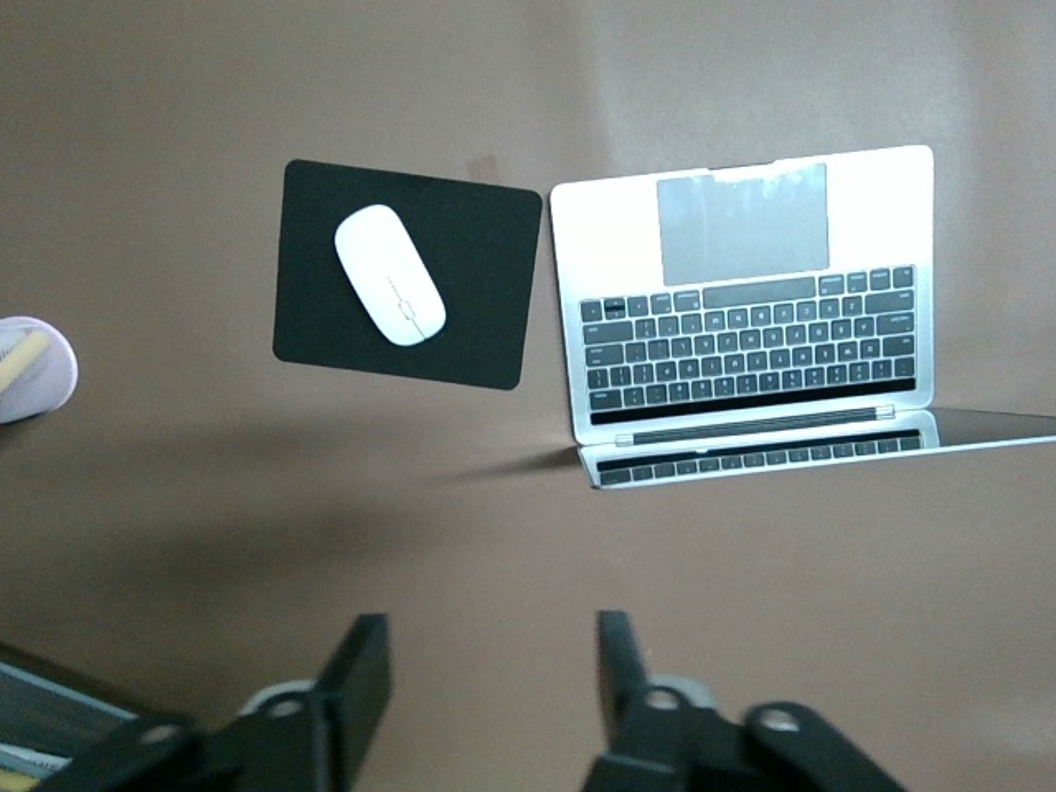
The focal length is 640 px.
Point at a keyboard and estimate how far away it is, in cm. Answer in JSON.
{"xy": [764, 342], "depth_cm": 52.3}
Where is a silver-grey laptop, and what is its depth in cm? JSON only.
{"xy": [746, 306], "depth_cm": 51.8}
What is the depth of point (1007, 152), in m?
0.50
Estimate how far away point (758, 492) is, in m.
0.55
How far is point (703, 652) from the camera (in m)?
0.58
